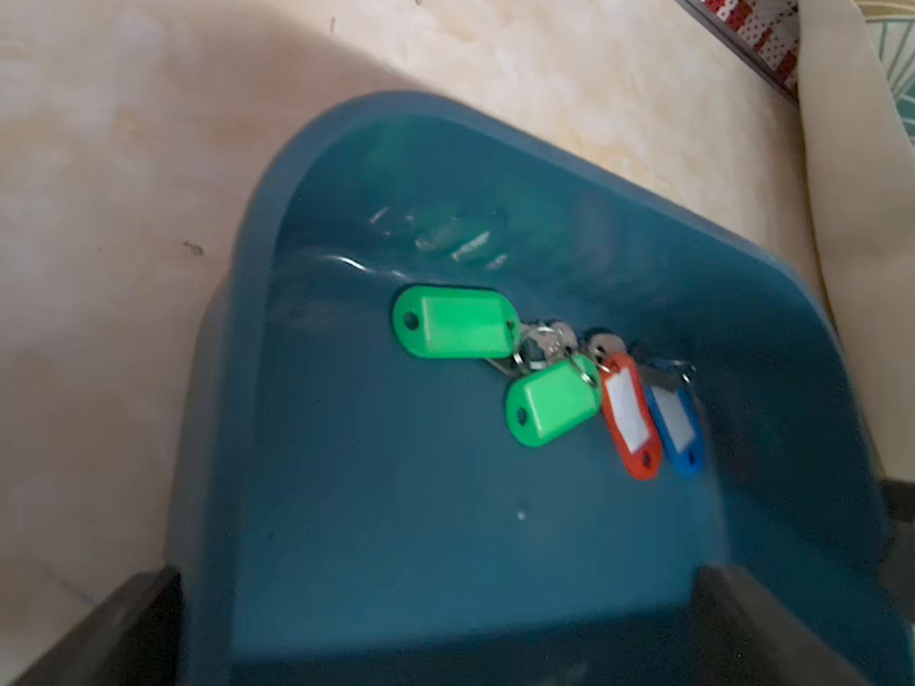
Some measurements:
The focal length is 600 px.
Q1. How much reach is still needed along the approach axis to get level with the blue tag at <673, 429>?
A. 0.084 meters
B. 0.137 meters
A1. B

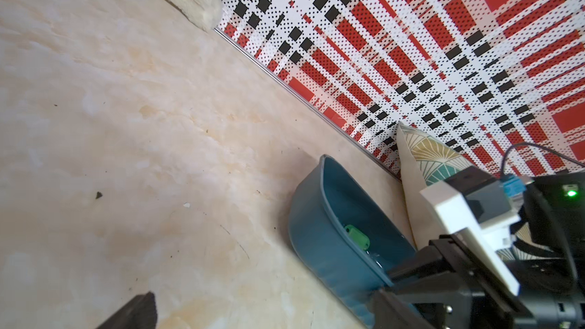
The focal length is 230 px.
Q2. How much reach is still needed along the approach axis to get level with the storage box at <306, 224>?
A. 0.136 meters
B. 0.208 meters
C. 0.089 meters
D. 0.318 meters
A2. A

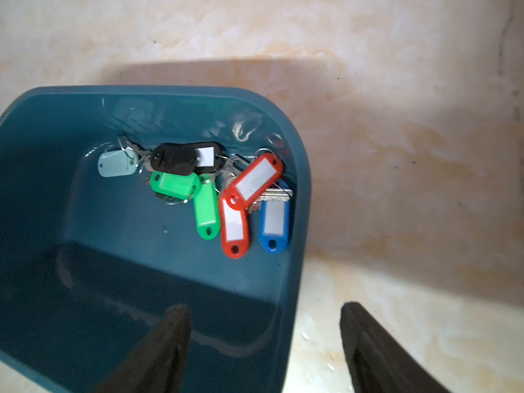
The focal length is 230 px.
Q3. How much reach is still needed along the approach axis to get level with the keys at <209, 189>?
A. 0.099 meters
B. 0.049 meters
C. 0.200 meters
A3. A

